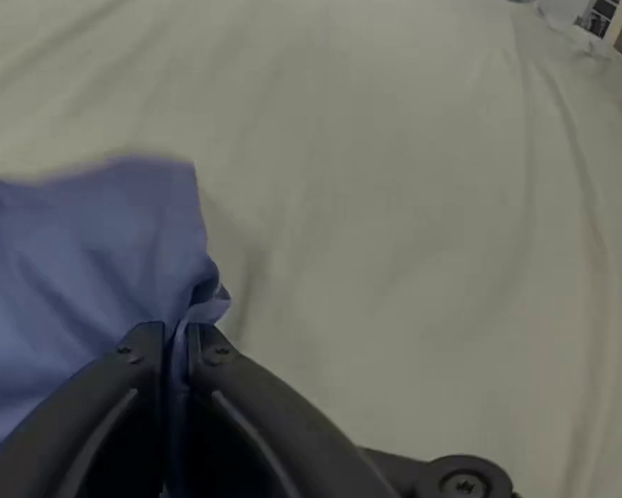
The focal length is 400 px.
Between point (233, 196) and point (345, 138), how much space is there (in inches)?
3.81

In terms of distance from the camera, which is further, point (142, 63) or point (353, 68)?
point (353, 68)

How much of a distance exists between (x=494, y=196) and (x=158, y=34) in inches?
11.75

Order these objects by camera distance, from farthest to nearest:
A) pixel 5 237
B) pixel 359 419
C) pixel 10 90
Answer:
pixel 10 90
pixel 359 419
pixel 5 237

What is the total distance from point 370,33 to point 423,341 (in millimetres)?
310

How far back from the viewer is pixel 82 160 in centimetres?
20.0

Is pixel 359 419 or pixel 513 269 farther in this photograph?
pixel 513 269

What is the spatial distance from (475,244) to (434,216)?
0.034m

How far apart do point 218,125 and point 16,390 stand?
0.194m

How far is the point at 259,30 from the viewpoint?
1.065ft

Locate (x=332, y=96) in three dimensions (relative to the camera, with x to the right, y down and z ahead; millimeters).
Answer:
(21, -113, 295)

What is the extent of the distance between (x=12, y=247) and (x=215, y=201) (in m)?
0.111

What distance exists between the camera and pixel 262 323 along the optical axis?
7.39 inches

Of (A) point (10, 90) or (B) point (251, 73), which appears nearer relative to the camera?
(A) point (10, 90)

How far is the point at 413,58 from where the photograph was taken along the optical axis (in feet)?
1.203

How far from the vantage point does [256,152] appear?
9.52 inches

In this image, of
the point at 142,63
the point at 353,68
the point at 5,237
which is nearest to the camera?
the point at 5,237

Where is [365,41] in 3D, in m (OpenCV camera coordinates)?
(0.064, -0.196, 0.362)

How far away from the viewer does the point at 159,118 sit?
234mm

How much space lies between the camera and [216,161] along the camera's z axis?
22.8 centimetres

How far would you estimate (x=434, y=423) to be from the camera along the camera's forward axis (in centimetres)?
18.7

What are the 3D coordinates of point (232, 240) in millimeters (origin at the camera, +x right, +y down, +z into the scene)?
(-40, -4, 205)

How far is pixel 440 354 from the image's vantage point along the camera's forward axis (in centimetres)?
20.7
